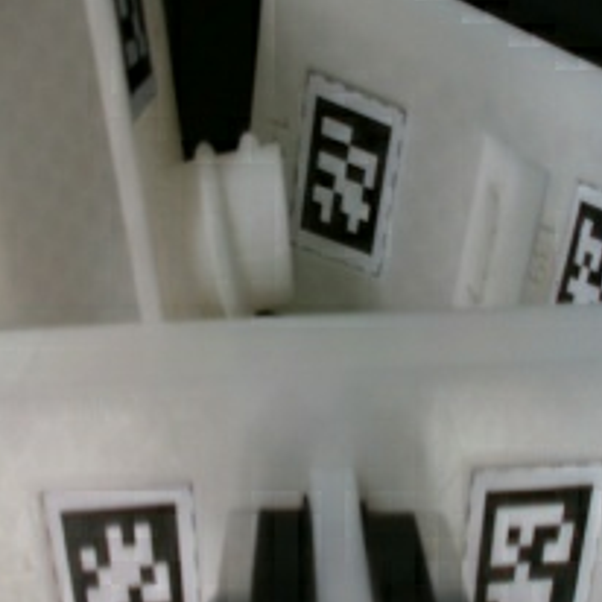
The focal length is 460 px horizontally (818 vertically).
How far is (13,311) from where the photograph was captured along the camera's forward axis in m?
0.128

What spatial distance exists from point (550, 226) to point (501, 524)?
0.220 feet

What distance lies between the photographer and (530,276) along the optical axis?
5.03 inches

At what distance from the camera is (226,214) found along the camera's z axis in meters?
0.091

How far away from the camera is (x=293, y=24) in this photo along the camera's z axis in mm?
109

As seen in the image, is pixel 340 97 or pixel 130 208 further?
pixel 340 97

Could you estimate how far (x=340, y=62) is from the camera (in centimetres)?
11.2

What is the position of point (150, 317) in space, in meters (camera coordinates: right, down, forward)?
(-0.027, 0.002, 0.081)

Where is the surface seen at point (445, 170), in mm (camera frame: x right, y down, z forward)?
(37, -19, 120)

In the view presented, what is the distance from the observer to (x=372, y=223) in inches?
4.76

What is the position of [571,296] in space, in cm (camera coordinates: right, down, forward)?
(7.6, -0.1, 13.1)

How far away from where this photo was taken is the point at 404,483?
0.075m

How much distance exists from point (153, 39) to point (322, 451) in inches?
2.58

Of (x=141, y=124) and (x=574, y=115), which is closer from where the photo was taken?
(x=141, y=124)

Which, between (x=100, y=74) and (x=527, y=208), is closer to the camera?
(x=100, y=74)

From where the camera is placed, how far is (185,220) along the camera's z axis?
9.0cm

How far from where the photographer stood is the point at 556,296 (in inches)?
5.12

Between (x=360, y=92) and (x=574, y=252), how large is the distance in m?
0.066

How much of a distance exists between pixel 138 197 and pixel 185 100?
1.77 inches

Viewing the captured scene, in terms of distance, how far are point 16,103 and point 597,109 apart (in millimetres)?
149

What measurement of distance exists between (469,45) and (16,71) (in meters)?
0.112
